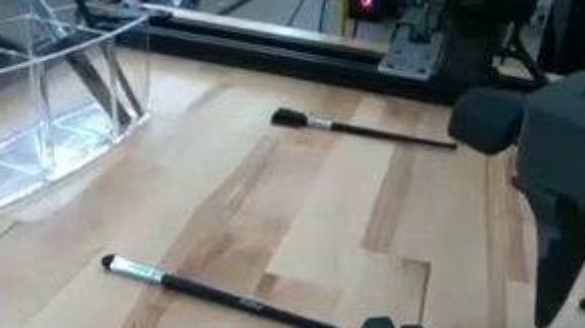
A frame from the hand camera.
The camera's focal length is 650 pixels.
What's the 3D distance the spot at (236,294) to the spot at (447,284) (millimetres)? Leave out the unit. 116
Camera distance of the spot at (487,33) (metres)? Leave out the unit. 0.596
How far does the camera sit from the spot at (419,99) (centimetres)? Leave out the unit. 61.9
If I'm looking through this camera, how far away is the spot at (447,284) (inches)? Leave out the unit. 13.8
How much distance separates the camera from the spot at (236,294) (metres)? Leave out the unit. 0.330
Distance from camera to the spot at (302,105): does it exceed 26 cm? Yes.
